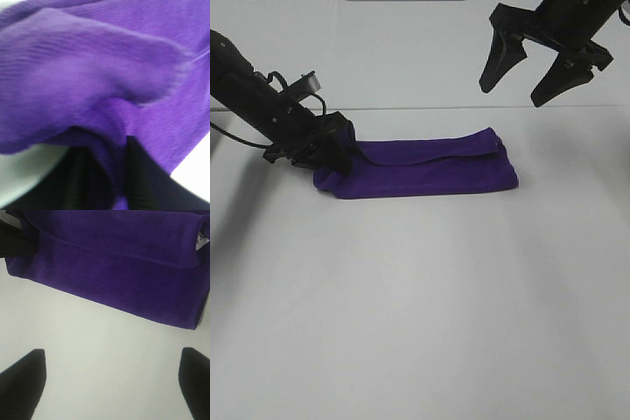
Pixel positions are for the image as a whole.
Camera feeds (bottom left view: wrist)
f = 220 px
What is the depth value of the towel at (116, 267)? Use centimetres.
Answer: 28.3 cm.
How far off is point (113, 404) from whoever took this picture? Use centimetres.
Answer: 33.0 cm.
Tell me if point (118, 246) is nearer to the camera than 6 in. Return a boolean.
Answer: False
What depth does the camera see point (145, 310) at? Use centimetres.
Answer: 27.2 cm.
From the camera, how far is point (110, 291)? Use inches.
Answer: 11.4 in.
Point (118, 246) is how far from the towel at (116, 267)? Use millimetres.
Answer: 25 mm.
